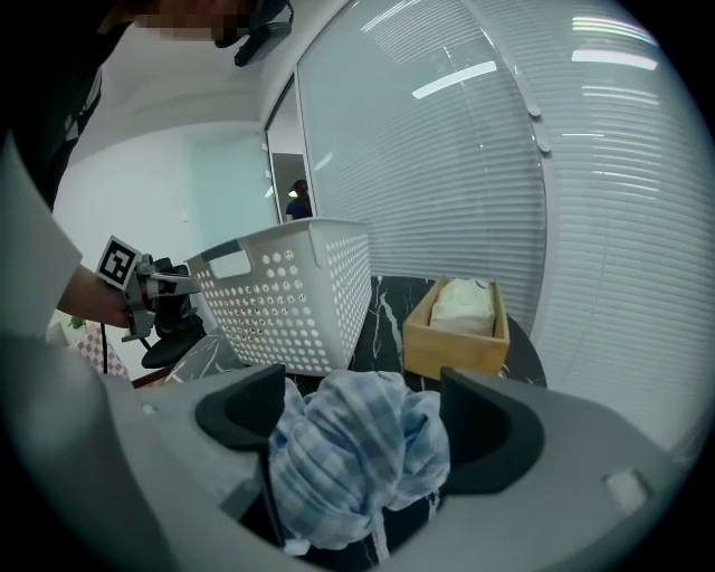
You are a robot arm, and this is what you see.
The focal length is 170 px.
Operator: Does pixel (378,237) or pixel (269,295) sit farther from the camera?
Robot: Pixel (378,237)
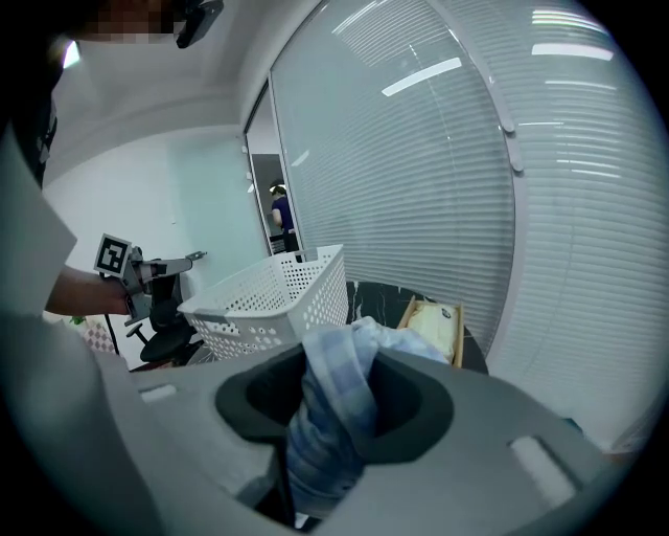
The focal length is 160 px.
Operator: Does pixel (412,196) or pixel (376,264) sit farther from the camera?
Robot: Pixel (376,264)
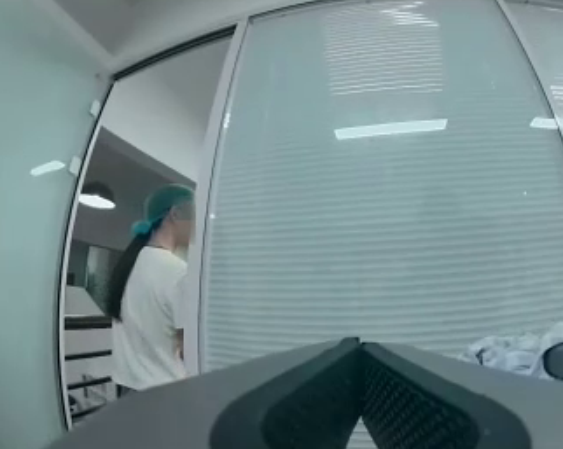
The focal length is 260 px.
Operator: Does pixel (284,238) or pixel (193,179) sit farther from the camera?
Robot: Pixel (193,179)
